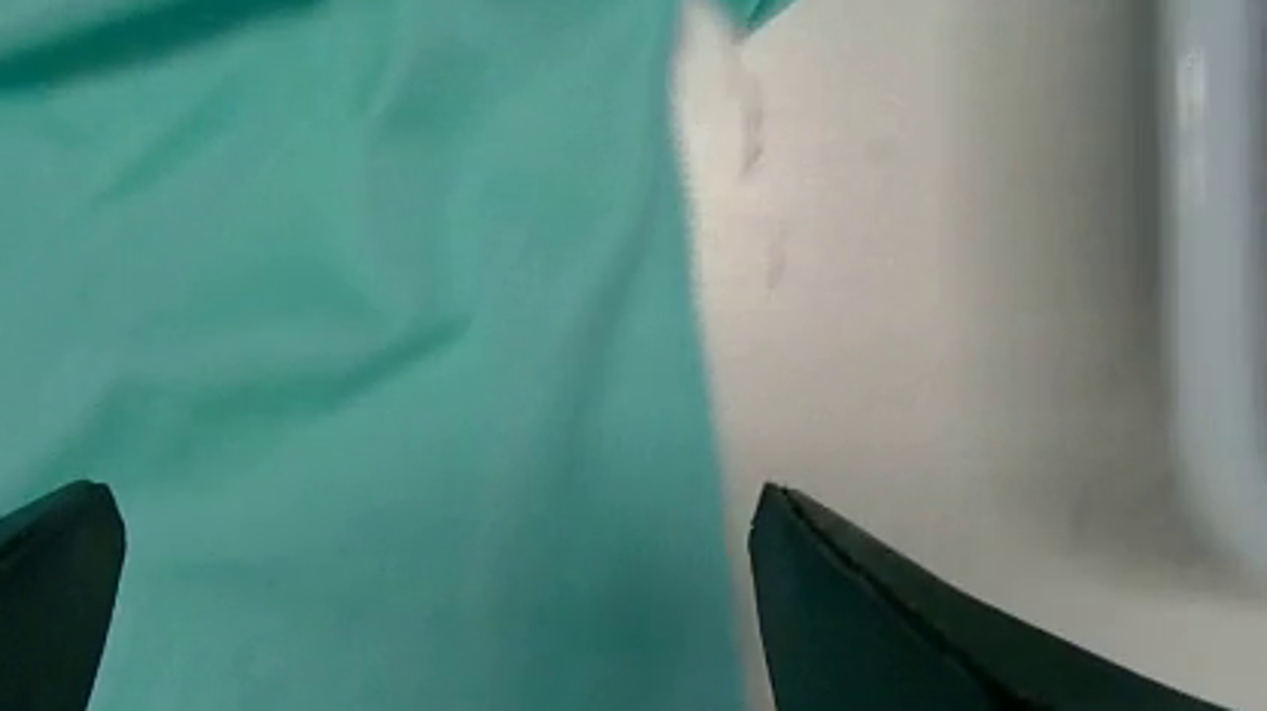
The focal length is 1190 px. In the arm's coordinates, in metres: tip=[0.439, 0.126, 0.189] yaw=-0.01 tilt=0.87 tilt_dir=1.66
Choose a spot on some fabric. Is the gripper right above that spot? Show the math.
Fabric: at (95, 56)
Going straight down, the gripper lands at: (542, 427)
Gap right in the picture ≈ -0.124 m
Gap up in the picture ≈ 0.103 m
Picture right, in the arm's axes = (cos(yaw), sin(yaw)) = (cos(-0.01), sin(-0.01)) = (1.000, -0.010)
Picture up, in the arm's axes = (-sin(yaw), cos(yaw)) = (0.010, 1.000)
Move = gap right · picture right + gap up · picture up = -0.124 · (1.000, -0.010) + 0.103 · (0.010, 1.000) = (-0.123, 0.104) m
Goal = tip + move = (0.439, 0.126) + (-0.123, 0.104) = (0.316, 0.230) m
Length of the move = √((-0.123)² + 0.104²) = 0.161 m
Lined up (within 0.02 m)? 0.161 ≥ 0.02, so no
